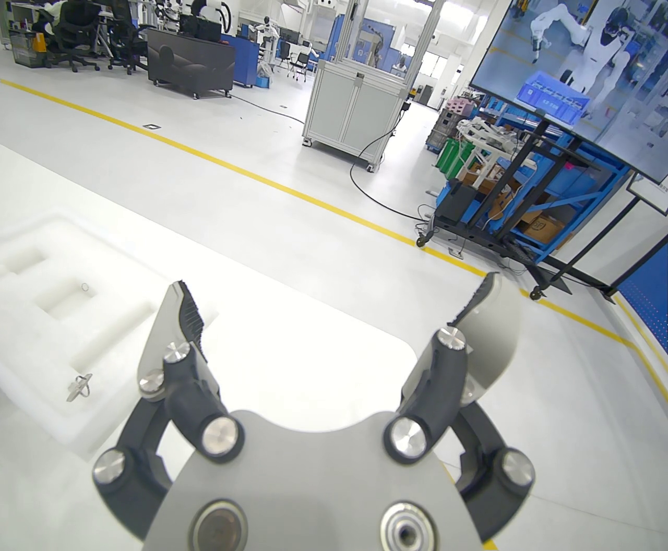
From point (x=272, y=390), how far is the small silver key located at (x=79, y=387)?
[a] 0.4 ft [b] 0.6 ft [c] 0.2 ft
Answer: [b] 0.6 ft
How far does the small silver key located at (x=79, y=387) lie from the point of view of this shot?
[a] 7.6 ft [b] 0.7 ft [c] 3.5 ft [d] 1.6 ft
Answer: [b] 0.7 ft
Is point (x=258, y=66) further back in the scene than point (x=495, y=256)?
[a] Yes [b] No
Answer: [a] Yes
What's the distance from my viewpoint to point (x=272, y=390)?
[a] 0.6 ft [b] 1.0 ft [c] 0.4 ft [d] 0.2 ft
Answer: [b] 1.0 ft
